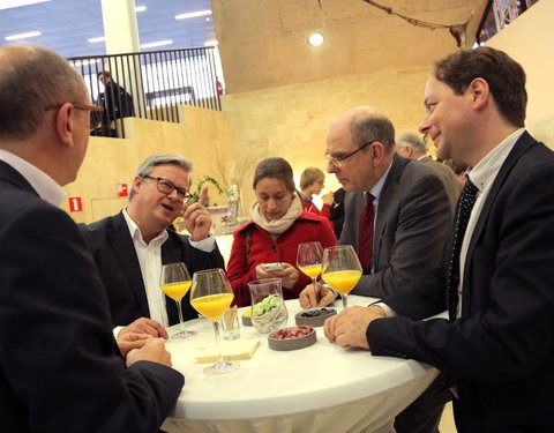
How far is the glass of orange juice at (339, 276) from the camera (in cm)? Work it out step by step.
Endpoints: (351, 245), (343, 308)
Actual size ~ 21.9 cm
Apparent size = sqrt((351 - 343)**2 + (308 - 245)**2) = 64 px
Focal length ~ 460 px
Depth = focal length * actual size / apparent size = 460 * 21.9 / 64 = 157.4 cm
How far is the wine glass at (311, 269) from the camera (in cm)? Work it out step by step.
Endpoints: (322, 247), (316, 304)
Actual size ~ 23.2 cm
Apparent size = sqrt((322 - 316)**2 + (304 - 247)**2) = 57 px
Depth = focal length * actual size / apparent size = 460 * 23.2 / 57 = 187.2 cm
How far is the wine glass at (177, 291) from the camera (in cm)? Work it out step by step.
Endpoints: (175, 262), (178, 338)
Actual size ~ 29.3 cm
Apparent size = sqrt((178 - 175)**2 + (338 - 262)**2) = 76 px
Depth = focal length * actual size / apparent size = 460 * 29.3 / 76 = 177.3 cm
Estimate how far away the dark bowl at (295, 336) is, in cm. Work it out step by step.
Endpoints: (267, 342), (316, 335)
Actual size ~ 15.5 cm
Apparent size = sqrt((316 - 267)**2 + (342 - 335)**2) = 49 px
Depth = focal length * actual size / apparent size = 460 * 15.5 / 49 = 145.5 cm
